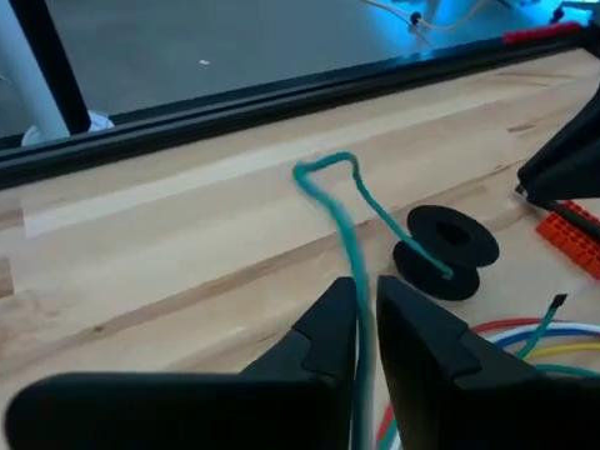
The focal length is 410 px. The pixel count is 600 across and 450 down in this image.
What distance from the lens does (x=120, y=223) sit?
0.31m

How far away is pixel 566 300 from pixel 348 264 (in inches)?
6.80

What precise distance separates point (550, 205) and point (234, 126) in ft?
0.96

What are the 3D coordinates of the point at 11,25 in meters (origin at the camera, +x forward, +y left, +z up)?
(1.102, 0.759, 0.526)

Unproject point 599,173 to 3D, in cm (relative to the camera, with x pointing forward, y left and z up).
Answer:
(19.2, -14.8, 2.6)

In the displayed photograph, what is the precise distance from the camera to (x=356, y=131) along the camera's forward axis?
0.40 metres

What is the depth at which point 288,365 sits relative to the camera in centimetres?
6.1

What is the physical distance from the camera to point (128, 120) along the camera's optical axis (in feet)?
5.24

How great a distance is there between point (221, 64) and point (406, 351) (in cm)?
201.0

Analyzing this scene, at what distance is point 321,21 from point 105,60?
45.01 inches

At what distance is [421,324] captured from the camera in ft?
0.24

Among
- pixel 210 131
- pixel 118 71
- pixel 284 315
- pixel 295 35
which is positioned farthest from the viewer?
pixel 295 35

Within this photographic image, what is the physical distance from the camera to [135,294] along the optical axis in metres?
0.28

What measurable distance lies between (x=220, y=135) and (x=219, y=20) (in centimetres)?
206.0

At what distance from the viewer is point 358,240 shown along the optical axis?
31.9 cm

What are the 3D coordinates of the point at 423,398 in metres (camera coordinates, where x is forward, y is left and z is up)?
(0.067, -0.021, -0.029)

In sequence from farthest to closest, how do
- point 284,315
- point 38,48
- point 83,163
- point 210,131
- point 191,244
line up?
1. point 38,48
2. point 210,131
3. point 83,163
4. point 191,244
5. point 284,315

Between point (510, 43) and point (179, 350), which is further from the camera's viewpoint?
point (510, 43)

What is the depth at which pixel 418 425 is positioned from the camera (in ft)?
0.23

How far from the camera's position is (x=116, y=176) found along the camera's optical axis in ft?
1.11

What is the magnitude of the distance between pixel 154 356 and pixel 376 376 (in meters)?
0.14

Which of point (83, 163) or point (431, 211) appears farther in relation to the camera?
point (83, 163)

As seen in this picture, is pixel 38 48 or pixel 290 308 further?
pixel 38 48
